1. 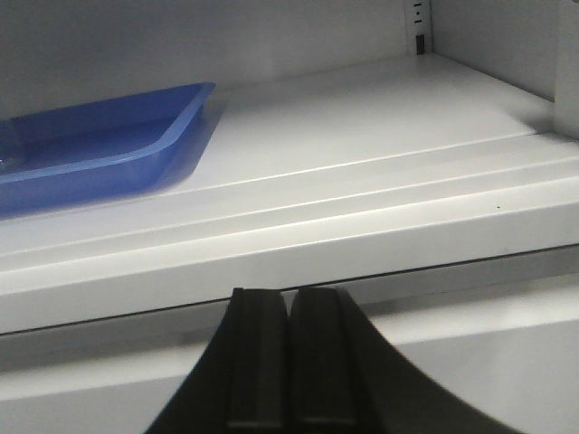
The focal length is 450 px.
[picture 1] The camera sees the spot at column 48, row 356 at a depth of 240 mm.
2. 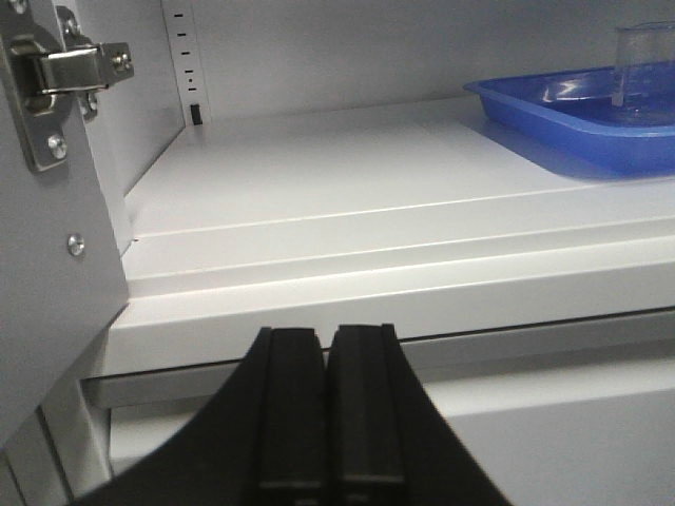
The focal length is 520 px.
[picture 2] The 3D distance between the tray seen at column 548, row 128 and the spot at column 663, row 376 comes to 173 mm.
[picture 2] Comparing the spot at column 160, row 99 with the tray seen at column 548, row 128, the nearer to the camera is the tray seen at column 548, row 128.
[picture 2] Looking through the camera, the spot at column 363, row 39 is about 606 mm away.
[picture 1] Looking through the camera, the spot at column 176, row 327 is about 229 mm away.
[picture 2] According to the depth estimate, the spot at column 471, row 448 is 254 mm from the camera.
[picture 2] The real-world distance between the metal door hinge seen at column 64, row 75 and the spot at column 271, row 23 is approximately 440 mm.
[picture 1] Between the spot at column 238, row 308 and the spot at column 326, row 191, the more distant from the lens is the spot at column 326, row 191.
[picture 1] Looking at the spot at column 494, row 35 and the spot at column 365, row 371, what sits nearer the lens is the spot at column 365, row 371.
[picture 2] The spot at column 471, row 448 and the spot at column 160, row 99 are 415 mm apart.
